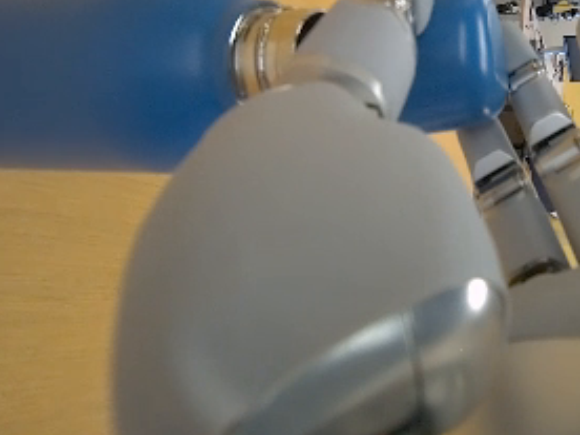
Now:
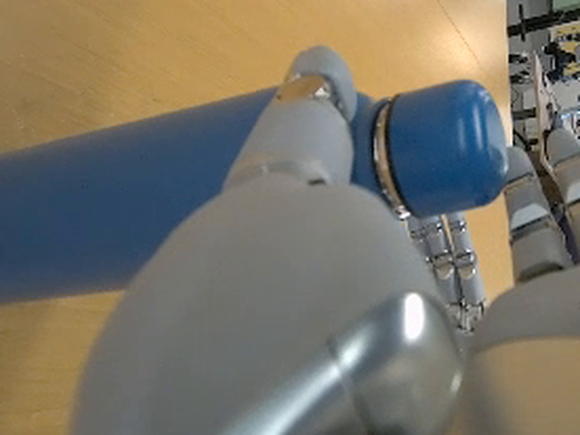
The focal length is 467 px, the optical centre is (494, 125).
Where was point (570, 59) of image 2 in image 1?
out of view
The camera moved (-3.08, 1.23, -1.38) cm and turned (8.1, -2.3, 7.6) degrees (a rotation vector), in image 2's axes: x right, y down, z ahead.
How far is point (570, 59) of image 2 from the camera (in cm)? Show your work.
Match in image 1: out of view, so can't triangulate
Estimated depth ≈ 383.0 cm
